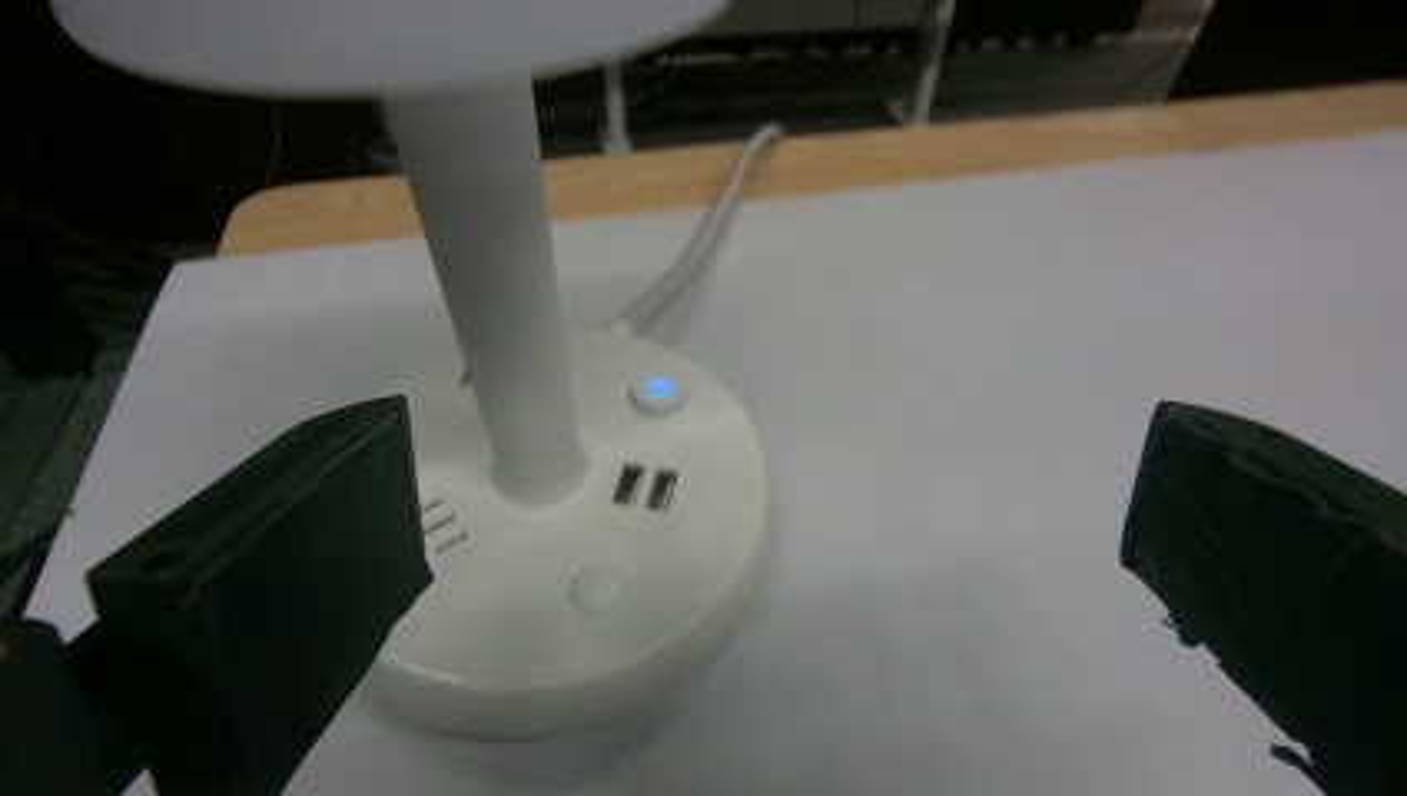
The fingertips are 0.09 m off the table.
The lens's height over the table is 0.18 m.
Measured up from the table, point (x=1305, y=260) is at 0.00 m.
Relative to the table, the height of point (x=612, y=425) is 0.03 m.
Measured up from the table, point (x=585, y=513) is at 0.03 m.
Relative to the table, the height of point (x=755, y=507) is 0.03 m.
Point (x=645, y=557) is 0.03 m above the table.
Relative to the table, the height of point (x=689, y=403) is 0.03 m.
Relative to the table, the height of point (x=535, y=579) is 0.03 m.
